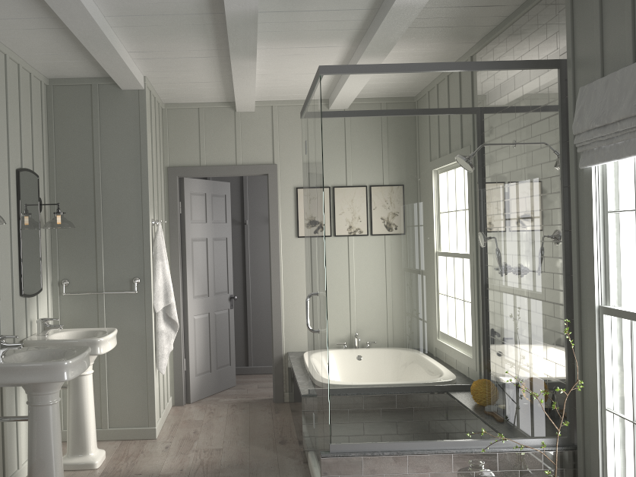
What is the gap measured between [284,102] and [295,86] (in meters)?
0.53

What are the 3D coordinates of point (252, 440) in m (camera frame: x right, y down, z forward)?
(-0.49, 1.52, 5.03)

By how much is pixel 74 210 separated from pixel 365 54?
2447 millimetres

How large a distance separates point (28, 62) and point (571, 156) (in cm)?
349

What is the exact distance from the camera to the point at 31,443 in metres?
3.61

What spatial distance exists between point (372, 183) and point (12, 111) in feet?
8.12

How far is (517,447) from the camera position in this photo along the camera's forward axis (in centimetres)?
323

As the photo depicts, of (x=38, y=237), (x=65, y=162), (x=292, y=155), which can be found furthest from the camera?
(x=292, y=155)

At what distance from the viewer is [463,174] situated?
3.39 metres

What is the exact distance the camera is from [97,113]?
5003mm

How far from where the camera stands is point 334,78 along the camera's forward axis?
10.9 ft

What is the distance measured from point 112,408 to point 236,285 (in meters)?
2.62

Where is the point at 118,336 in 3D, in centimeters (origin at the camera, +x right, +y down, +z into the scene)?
(-152, 75, 503)

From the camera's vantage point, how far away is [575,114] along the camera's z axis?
3.22m

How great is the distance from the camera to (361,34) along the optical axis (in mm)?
4265

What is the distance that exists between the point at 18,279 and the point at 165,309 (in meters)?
1.30

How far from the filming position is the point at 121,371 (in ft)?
16.5

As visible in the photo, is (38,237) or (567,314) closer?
(567,314)

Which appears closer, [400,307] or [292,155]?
[400,307]

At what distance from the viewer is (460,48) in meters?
4.73

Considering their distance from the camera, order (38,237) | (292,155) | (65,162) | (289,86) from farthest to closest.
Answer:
1. (292,155)
2. (289,86)
3. (65,162)
4. (38,237)

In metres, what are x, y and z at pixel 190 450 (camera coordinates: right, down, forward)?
(-0.92, 1.53, 4.78)

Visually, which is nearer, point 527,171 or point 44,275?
point 527,171
